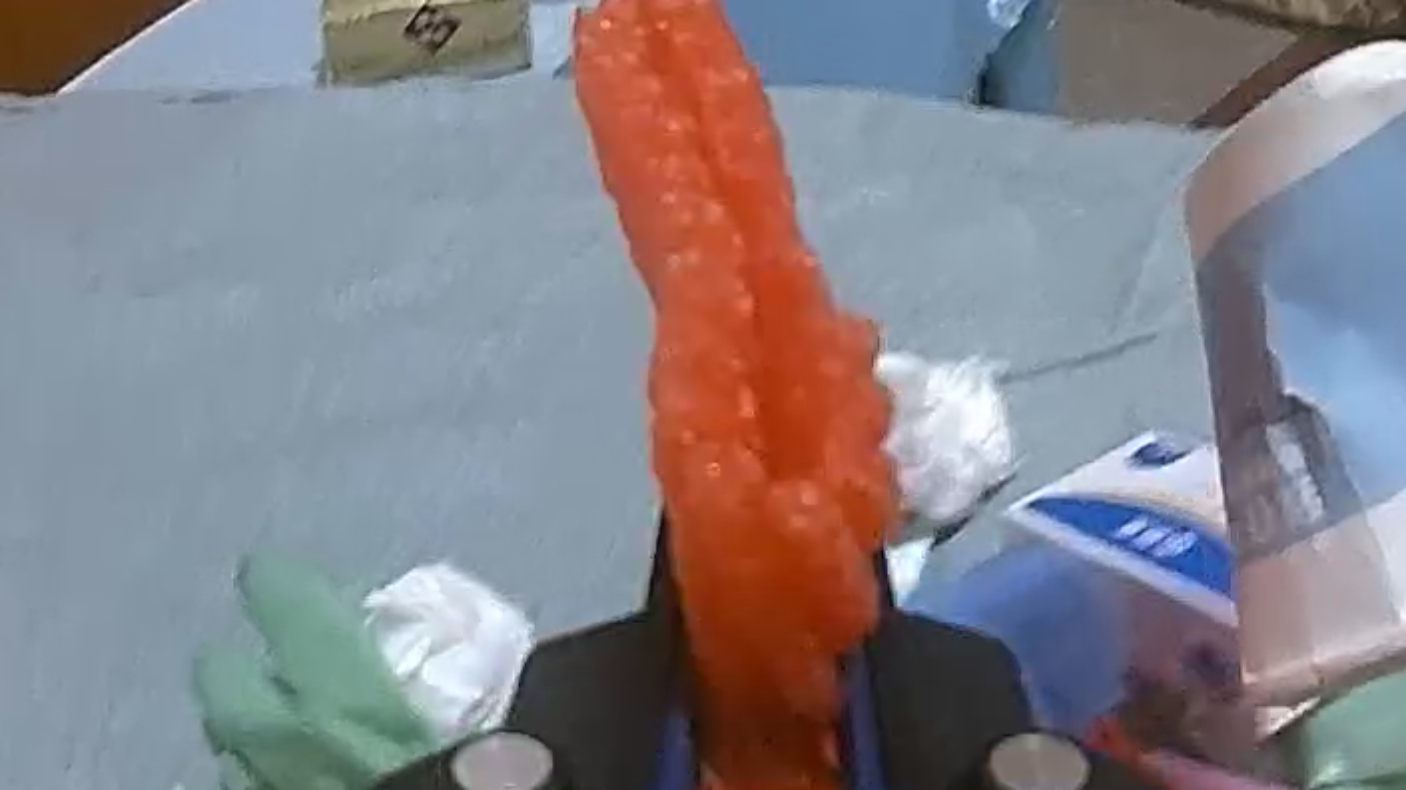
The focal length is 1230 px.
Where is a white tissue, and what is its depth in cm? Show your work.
Pixel: (954, 439)
Edge pixels: (939, 361), (963, 519)
Apparent size = √((963 − 939)² + (519 − 361)²) = 160 px
Physical size ≈ 4.5 cm
Distance = focal length × physical size ÷ apparent size = 1230 × 4.5 ÷ 160 = 34.6 cm
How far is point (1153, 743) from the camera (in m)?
0.25
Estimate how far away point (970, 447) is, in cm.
33.5
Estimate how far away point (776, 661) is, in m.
0.09
